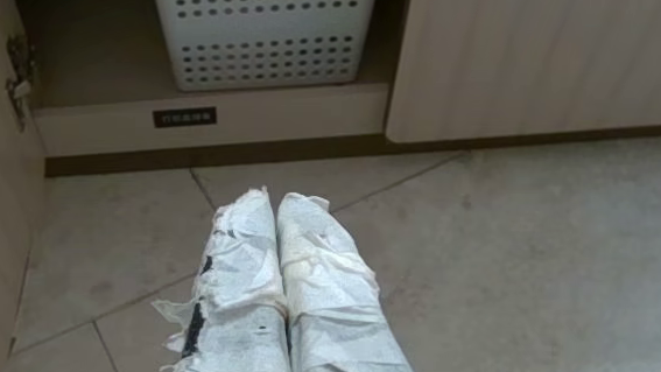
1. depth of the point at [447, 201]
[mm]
Looks like 919 mm.
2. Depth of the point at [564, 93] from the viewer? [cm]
It's 88.1 cm away.
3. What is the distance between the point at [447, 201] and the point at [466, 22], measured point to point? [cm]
It's about 22.3 cm.
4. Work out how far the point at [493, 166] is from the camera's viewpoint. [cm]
Approximately 95.5 cm.
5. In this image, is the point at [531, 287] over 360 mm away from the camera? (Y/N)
Y.
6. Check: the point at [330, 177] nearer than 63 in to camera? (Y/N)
Y.
